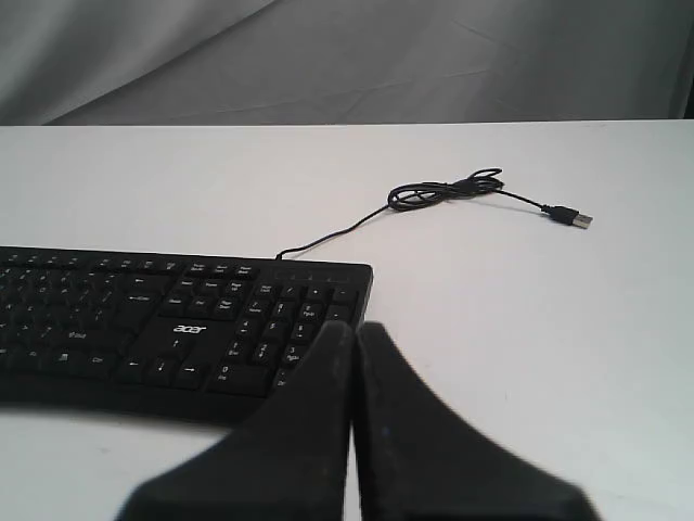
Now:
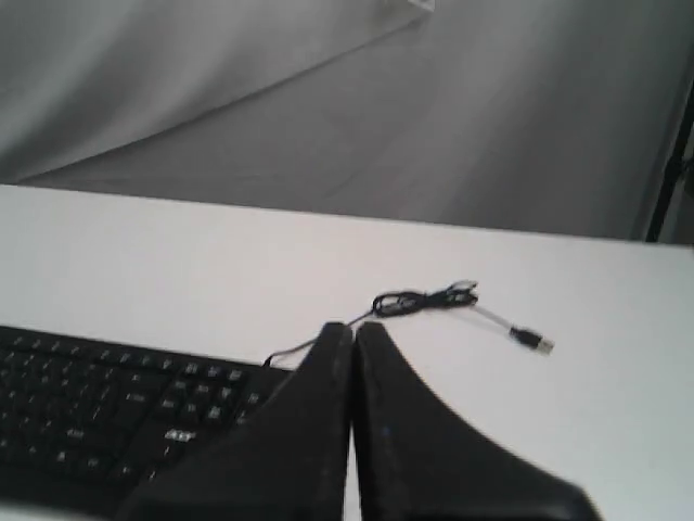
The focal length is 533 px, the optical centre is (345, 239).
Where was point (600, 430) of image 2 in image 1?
[649, 295]
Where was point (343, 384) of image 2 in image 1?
on the gripper
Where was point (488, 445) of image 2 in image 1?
on the gripper
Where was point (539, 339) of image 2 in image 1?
[574, 216]
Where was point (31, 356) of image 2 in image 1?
[28, 270]
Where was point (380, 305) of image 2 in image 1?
[396, 198]
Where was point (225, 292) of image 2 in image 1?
[229, 202]
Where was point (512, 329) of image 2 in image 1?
[543, 209]
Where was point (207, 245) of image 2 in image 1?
[208, 162]
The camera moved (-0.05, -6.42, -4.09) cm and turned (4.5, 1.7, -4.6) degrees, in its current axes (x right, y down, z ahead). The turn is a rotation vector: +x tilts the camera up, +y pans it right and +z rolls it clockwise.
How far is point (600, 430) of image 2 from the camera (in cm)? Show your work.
Same point in image 1: (649, 295)
Lens distortion: small
With the camera's turn undone = (649, 295) rotated by (-4.5, -1.7, 4.6) degrees = (625, 360)
Shift in y = 360 - 430 = -70 px
Pixels from centre = 360 - 239 = 121 px
Depth = (focal length * move down - pixels from centre * move ahead) / shift = (533 * (-6.42) - 121 * (-4.09)) / (-70) = (-3421.86 - (-494.89)) / (-70) = -2926.97 / (-70) = 41.8 cm
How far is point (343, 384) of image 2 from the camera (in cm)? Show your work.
Same point in image 1: it moves with the camera, so can't triangulate
Depth: about 8.8 cm
